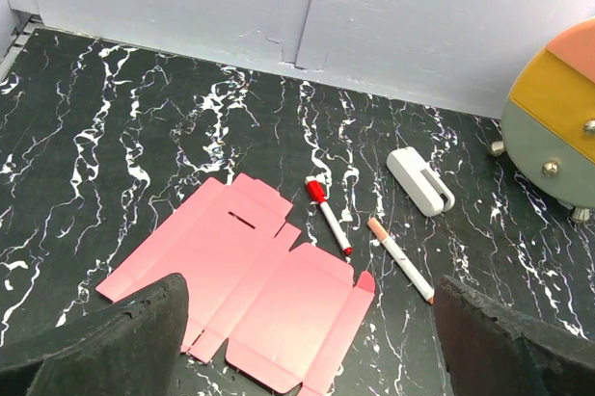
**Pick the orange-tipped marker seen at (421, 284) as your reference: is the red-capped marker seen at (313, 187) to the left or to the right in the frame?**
left

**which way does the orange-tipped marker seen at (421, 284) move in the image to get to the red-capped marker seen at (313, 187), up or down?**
up

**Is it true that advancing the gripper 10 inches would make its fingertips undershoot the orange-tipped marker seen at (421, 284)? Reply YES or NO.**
NO

